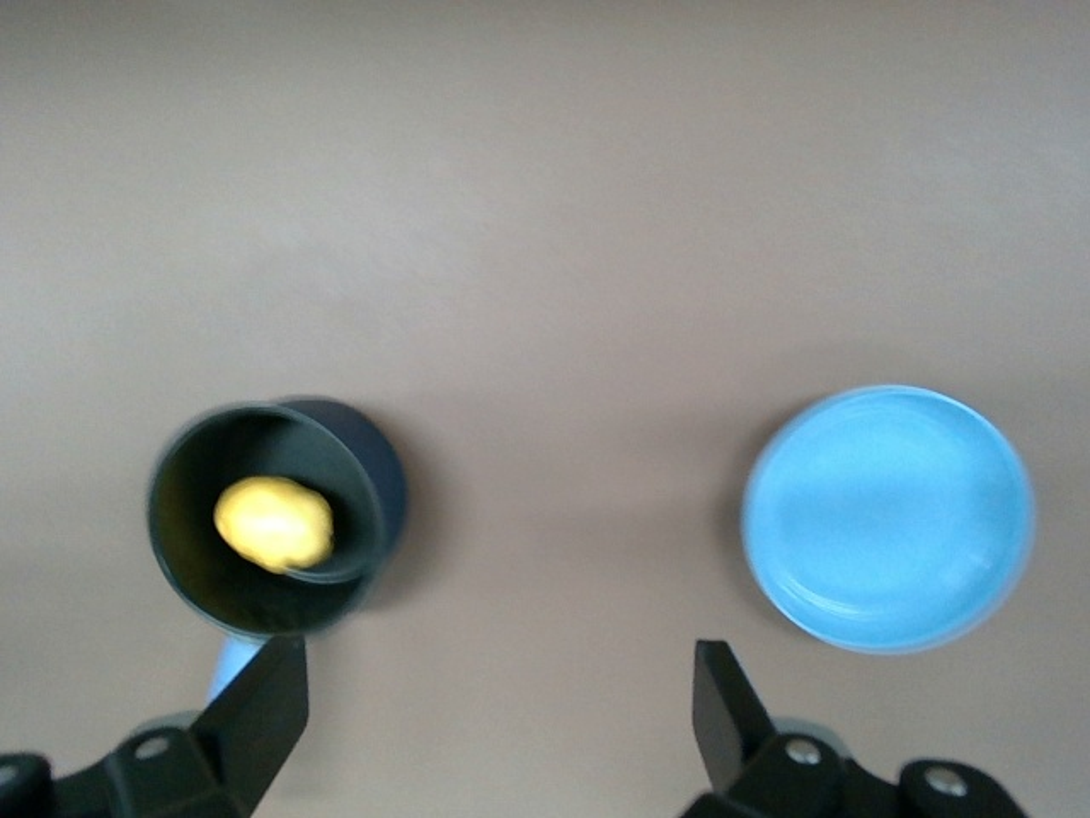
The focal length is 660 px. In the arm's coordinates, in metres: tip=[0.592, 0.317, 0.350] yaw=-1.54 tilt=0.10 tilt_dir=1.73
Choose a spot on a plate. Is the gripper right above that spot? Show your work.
Plate: at (888, 506)
Going straight down, the gripper lands at: (575, 430)
Error right in the image ≈ 0.235 m
Error up in the image ≈ -0.057 m
Image right, in the arm's axes = (cos(yaw), sin(yaw)) = (cos(-1.54), sin(-1.54)) = (0.031, -1.000)
Image up, in the arm's axes = (-sin(yaw), cos(yaw)) = (1.000, 0.031)
Move = error right × image right + error up × image up = 0.235 × (0.031, -1.000) + (-0.057) × (1.000, 0.031) = (-0.050, -0.237) m
Target = tip + move = (0.592, 0.317) + (-0.050, -0.237) = (0.542, 0.080) m
Distance to move = √((-0.050)² + (-0.237)²) = 0.242 m
Lined up (within 0.02 m)? 0.242 ≥ 0.02, so no
